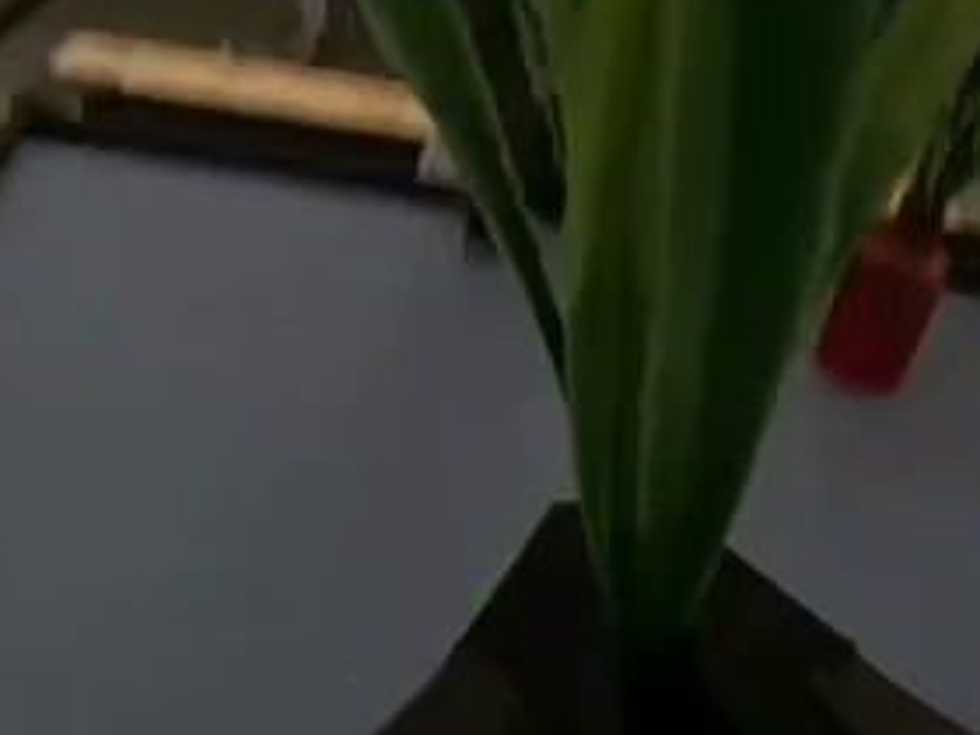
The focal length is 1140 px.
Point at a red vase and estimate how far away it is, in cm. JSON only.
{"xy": [894, 278], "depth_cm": 67.5}
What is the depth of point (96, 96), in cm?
84.8
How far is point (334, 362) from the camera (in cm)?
66.1
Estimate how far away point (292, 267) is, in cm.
73.1
